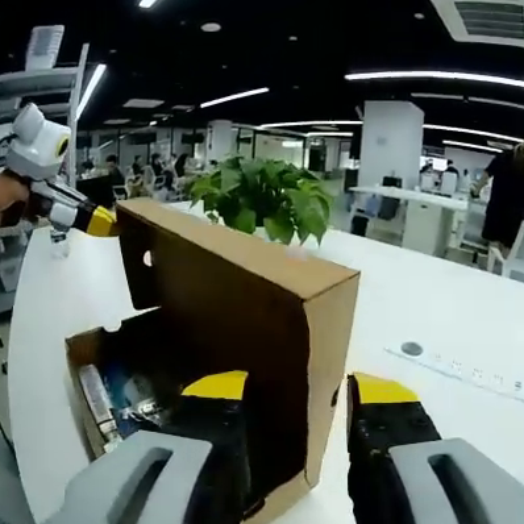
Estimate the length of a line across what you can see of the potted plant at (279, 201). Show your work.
Physical span ≈ 34.4 cm
Opposite edges: (197, 177), (327, 215)
Span in pixels = √((327 - 197)² + (215 - 177)²) = 135 px
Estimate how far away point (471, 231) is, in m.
2.551
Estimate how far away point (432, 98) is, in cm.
451.5
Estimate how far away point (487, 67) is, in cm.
256.3
